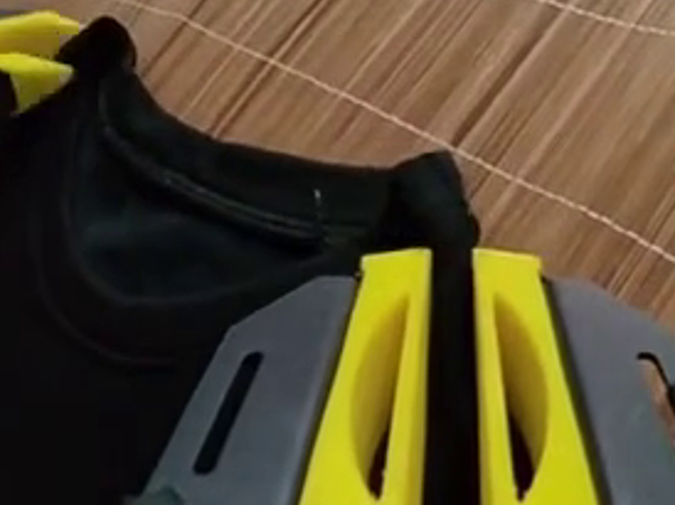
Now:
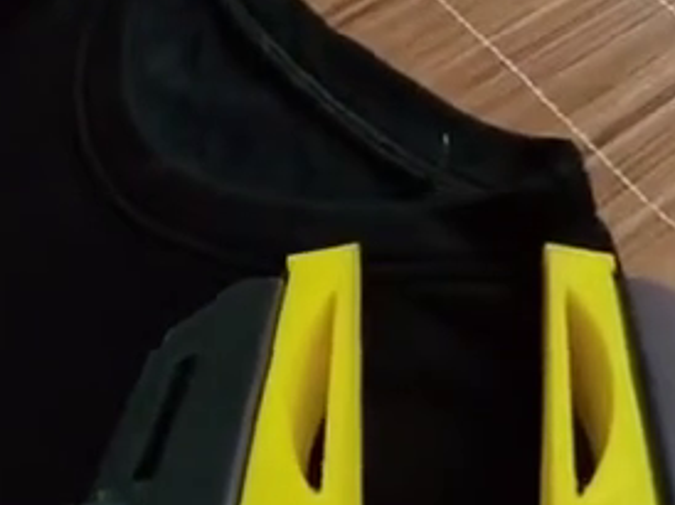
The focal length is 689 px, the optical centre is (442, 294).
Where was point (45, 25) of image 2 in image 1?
[8, 226]
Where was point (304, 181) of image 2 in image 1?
[220, 275]
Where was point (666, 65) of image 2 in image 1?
[505, 39]
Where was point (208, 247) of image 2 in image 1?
[156, 367]
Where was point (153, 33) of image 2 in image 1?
[83, 200]
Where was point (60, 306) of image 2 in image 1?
[64, 457]
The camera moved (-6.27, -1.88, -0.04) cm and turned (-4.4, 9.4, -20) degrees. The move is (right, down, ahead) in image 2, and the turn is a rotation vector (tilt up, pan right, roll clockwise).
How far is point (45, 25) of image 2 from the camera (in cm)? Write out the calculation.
Same point in image 1: (8, 226)
Lens distortion: too large to triangulate
Depth ≈ 27.7 cm
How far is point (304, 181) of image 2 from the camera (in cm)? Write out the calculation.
Same point in image 1: (220, 275)
Lens distortion: too large to triangulate
Depth ≈ 22.0 cm
